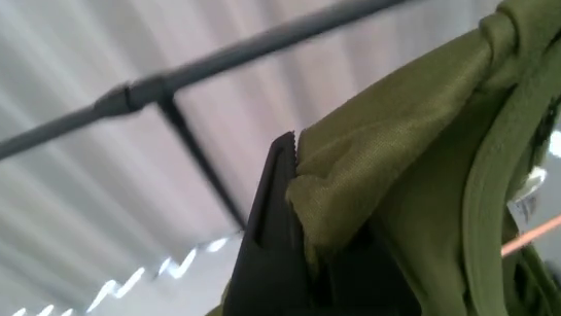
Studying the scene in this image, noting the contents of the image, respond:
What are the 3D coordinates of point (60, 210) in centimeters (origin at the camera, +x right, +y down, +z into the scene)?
(-83.1, 19.9, 122.3)

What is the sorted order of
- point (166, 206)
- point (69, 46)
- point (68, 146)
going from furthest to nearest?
point (166, 206), point (68, 146), point (69, 46)

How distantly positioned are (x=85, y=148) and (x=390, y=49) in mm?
1059

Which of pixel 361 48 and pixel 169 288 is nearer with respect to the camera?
pixel 361 48

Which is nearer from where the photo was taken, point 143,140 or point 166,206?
point 143,140

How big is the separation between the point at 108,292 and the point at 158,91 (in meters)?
1.555

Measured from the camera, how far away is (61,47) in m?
0.865

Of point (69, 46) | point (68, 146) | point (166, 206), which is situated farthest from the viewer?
point (166, 206)

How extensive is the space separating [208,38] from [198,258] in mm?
1066

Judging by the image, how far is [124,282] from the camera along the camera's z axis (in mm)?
1551

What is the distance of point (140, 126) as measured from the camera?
109.2 cm

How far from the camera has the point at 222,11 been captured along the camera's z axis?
0.877m

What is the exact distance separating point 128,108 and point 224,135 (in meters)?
0.826

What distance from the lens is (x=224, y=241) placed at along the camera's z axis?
61.17 inches

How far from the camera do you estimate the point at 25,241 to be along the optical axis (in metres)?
1.284

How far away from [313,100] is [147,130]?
1.877 ft

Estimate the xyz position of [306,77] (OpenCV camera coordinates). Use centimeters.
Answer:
(8.4, -26.3, 109.1)

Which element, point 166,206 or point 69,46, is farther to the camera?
point 166,206

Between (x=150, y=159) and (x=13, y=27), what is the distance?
551mm

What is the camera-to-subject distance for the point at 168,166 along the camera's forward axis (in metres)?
1.227

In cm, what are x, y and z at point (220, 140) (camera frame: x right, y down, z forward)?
(-22.1, -6.5, 122.6)

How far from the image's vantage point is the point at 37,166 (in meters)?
1.096

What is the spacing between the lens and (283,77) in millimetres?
1072
